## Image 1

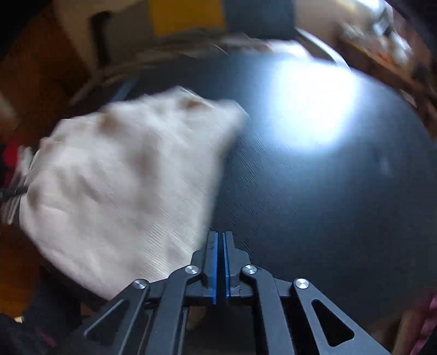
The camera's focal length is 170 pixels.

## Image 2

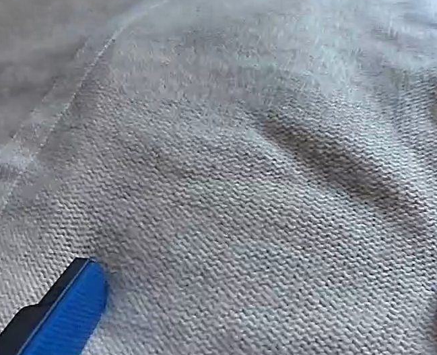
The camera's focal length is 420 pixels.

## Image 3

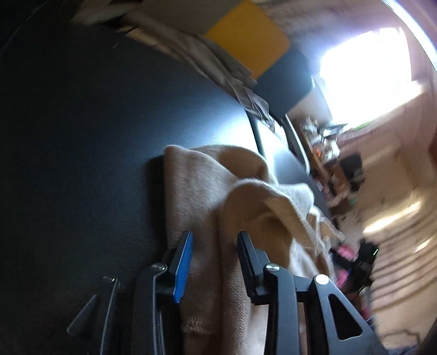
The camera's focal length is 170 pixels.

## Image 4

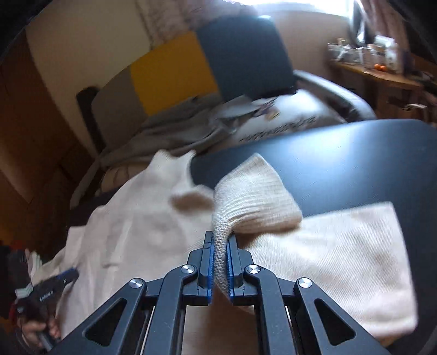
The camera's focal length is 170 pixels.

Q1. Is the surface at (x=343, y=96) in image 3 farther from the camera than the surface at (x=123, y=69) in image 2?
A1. yep

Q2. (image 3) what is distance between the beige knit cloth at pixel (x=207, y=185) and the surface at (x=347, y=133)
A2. 195 cm

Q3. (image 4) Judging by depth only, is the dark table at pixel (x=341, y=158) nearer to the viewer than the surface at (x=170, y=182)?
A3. yep

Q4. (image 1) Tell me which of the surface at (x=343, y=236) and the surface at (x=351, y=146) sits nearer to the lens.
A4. the surface at (x=343, y=236)

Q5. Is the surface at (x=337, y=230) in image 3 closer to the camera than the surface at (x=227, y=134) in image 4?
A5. nope

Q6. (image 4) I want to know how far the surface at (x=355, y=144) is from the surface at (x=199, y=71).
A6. 70 cm

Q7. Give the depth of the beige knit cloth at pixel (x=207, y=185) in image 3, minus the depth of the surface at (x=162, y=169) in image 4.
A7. -14 cm

